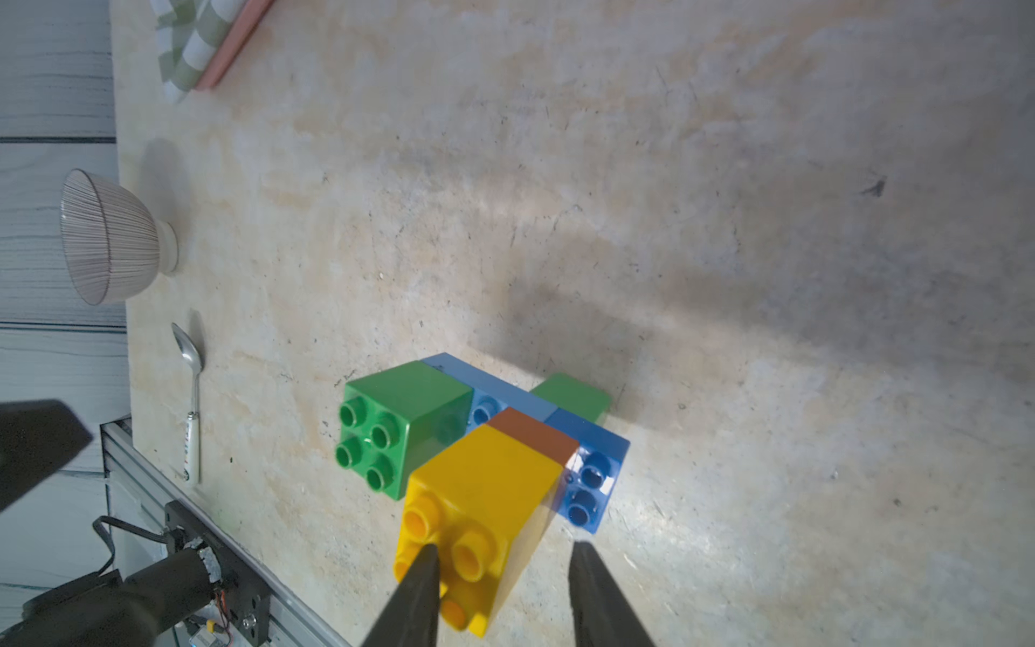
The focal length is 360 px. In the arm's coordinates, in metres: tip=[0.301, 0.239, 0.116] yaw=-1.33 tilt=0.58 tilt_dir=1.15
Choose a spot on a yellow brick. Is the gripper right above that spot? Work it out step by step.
Yellow brick: at (481, 476)
Where the gripper would land: (513, 550)
Offset right in the picture ≈ -0.008 m
Offset up in the picture ≈ 0.018 m
Picture right, in the arm's axes = (cos(yaw), sin(yaw)) = (cos(-1.33), sin(-1.33)) = (0.238, -0.971)
Picture up, in the arm's axes = (-sin(yaw), cos(yaw)) = (0.971, 0.238)
Move = offset right · picture right + offset up · picture up = -0.008 · (0.238, -0.971) + 0.018 · (0.971, 0.238) = (0.016, 0.012) m
Target = tip + move = (0.301, 0.239) + (0.016, 0.012) = (0.317, 0.251) m
Length of the move = √(0.016² + 0.012²) = 0.02000 m
Lined up (within 0.02 m)? 0.02000 ≥ 0.02, so no
